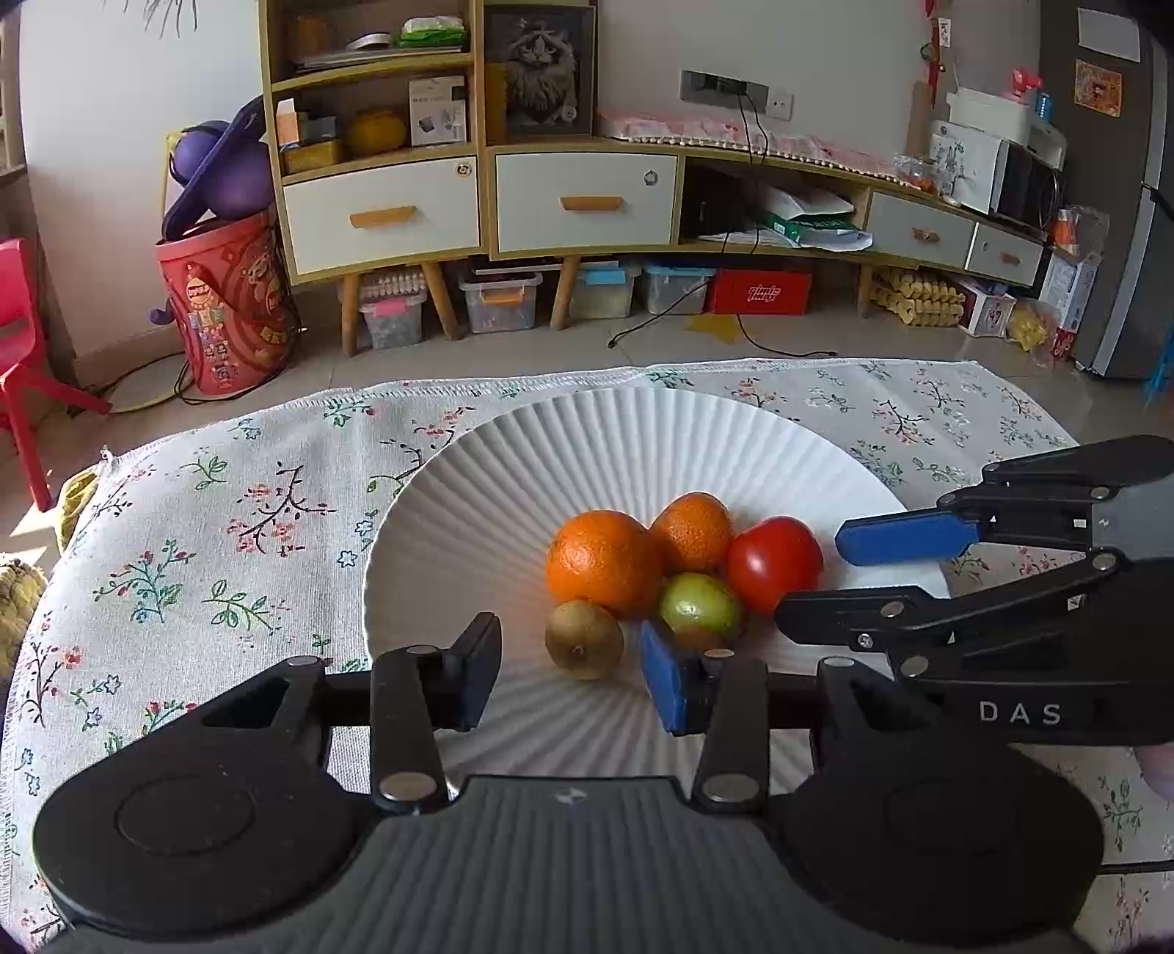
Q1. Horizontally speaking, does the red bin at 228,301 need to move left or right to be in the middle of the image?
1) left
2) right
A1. 2

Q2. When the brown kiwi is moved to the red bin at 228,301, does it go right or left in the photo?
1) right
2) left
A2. 2

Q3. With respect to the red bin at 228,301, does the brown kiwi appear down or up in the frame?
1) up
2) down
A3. 2

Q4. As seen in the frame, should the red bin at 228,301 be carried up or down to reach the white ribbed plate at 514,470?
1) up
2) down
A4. 2

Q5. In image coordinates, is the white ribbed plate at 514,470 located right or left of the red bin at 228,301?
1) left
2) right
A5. 2

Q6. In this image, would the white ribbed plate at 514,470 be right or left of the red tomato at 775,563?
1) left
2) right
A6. 1

